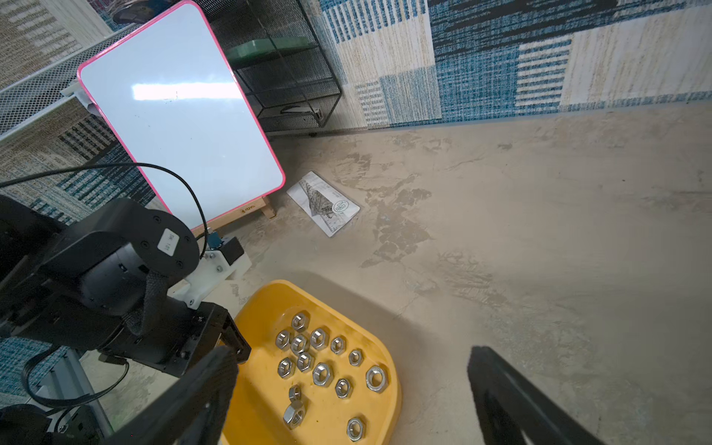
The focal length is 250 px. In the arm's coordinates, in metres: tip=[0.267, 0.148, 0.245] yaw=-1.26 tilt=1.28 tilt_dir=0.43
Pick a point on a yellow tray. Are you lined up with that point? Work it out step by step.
Yellow tray: pixel (260, 396)
Where the gripper would land if lowered straight down: (438, 444)
Offset right in the picture ≈ -0.225 m
Offset up in the picture ≈ 0.054 m
Picture right, in the arm's axes = (cos(yaw), sin(yaw)) = (cos(-1.26), sin(-1.26)) = (0.306, -0.952)
Picture up, in the arm's axes = (-sin(yaw), cos(yaw)) = (0.952, 0.306)
Move = offset right · picture right + offset up · picture up = -0.225 · (0.306, -0.952) + 0.054 · (0.952, 0.306) = (-0.017, 0.231) m
Target = tip + move = (0.267, 0.148) + (-0.017, 0.231) = (0.250, 0.379) m
Distance to move = √((-0.017)² + 0.231²) = 0.232 m
Lined up (within 0.02 m)? 0.232 ≥ 0.02, so no
